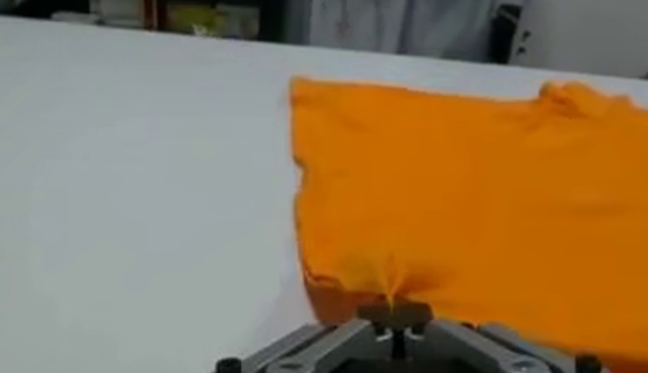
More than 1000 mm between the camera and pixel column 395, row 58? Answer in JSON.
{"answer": false}
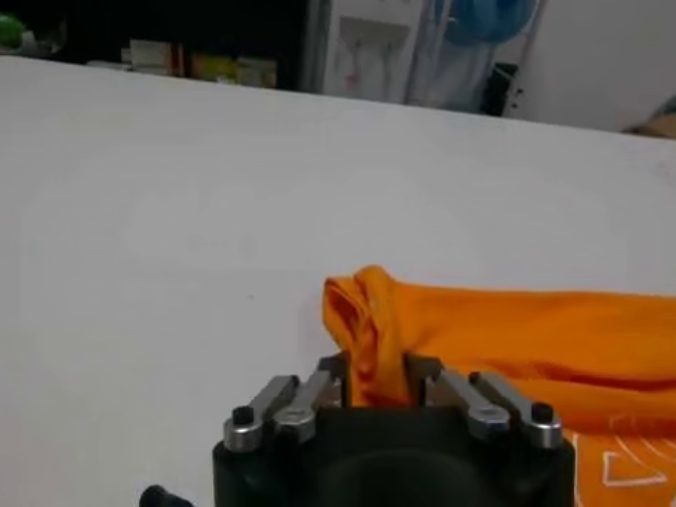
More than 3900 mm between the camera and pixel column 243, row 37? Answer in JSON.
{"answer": false}
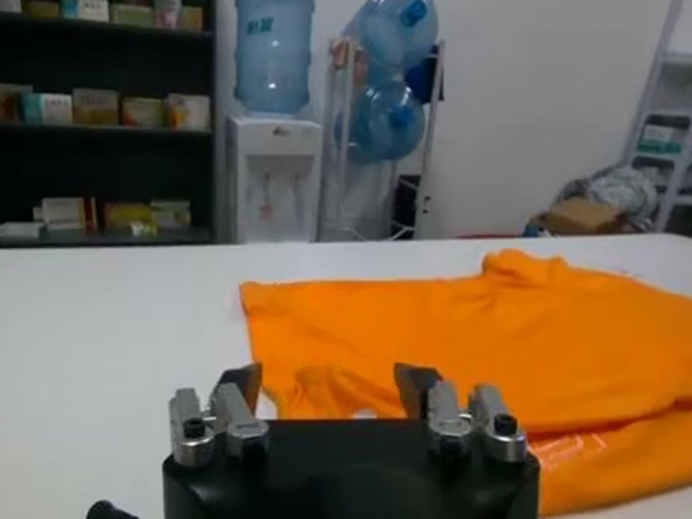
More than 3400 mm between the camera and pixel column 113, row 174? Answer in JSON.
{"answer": false}
